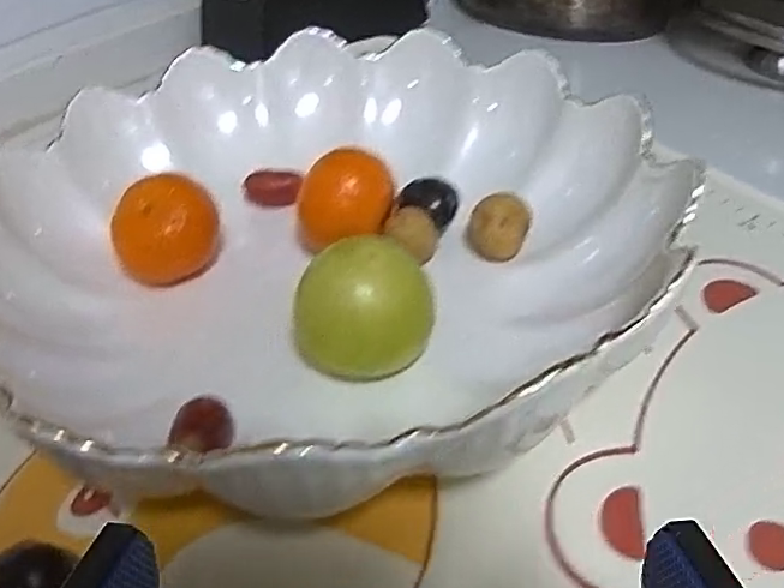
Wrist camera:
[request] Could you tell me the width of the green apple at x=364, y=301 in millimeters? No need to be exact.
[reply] 47 millimeters
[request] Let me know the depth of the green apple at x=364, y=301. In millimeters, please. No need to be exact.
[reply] 238 millimeters
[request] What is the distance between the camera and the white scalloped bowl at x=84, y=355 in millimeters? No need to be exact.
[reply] 267 millimeters
